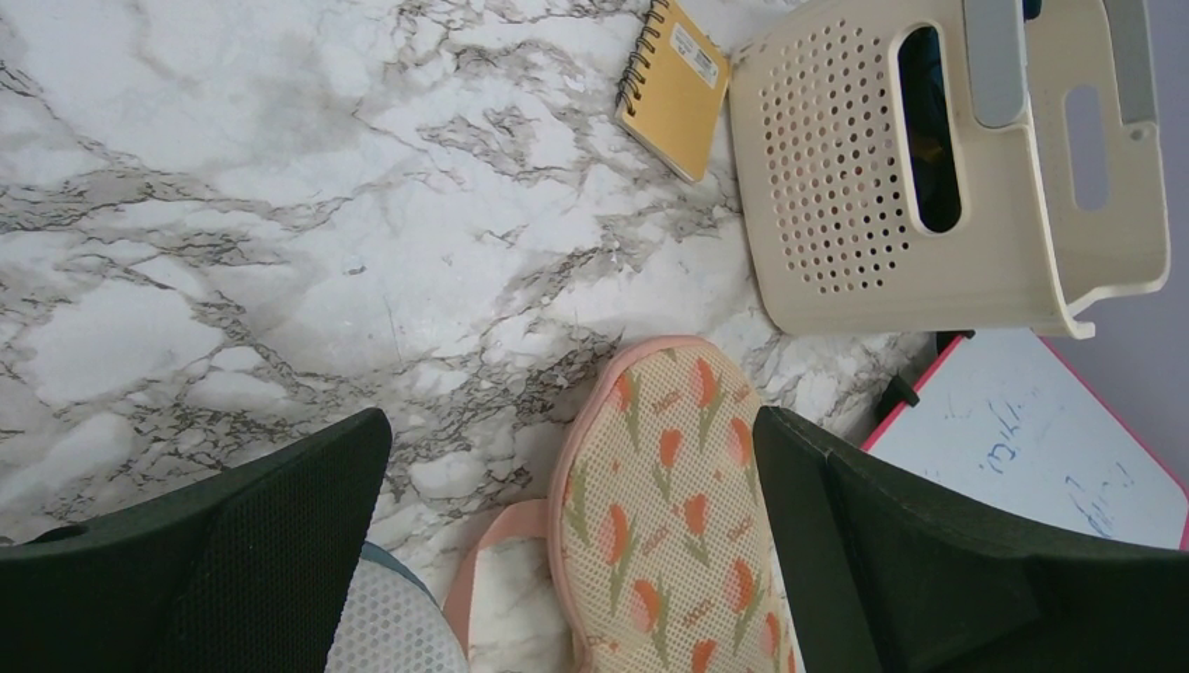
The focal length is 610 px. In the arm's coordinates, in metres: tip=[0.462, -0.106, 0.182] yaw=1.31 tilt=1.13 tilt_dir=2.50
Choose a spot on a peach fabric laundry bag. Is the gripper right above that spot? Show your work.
Peach fabric laundry bag: pixel (649, 522)
Going straight down, the gripper lands at: (354, 419)
Error right in the image ~ 0.145 m
Error up in the image ~ -0.055 m
Image right, in the arm's axes = (cos(yaw), sin(yaw)) = (cos(1.31), sin(1.31)) = (0.258, 0.966)
Image up, in the arm's axes = (-sin(yaw), cos(yaw)) = (-0.966, 0.258)
Move = error right * image right + error up * image up = 0.145 * (0.258, 0.966) + (-0.055) * (-0.966, 0.258) = (0.091, 0.126) m
Target = tip + move = (0.462, -0.106) + (0.091, 0.126) = (0.553, 0.020) m
Length of the move = sqrt(0.091**2 + 0.126**2) = 0.155 m
Lined up (within 0.02 m)? 0.155 >= 0.02, so no
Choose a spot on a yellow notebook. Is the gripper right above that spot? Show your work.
Yellow notebook: pixel (679, 70)
Going straight down, the gripper lands at: (354, 419)
Error right in the image ~ 0.197 m
Error up in the image ~ 0.235 m
Image right, in the arm's axes = (cos(yaw), sin(yaw)) = (cos(1.31), sin(1.31)) = (0.258, 0.966)
Image up, in the arm's axes = (-sin(yaw), cos(yaw)) = (-0.966, 0.258)
Move = error right * image right + error up * image up = 0.197 * (0.258, 0.966) + 0.235 * (-0.966, 0.258) = (-0.176, 0.251) m
Target = tip + move = (0.462, -0.106) + (-0.176, 0.251) = (0.286, 0.145) m
Length of the move = sqrt((-0.176)**2 + 0.251**2) = 0.307 m
Lined up (within 0.02 m)? 0.307 >= 0.02, so no
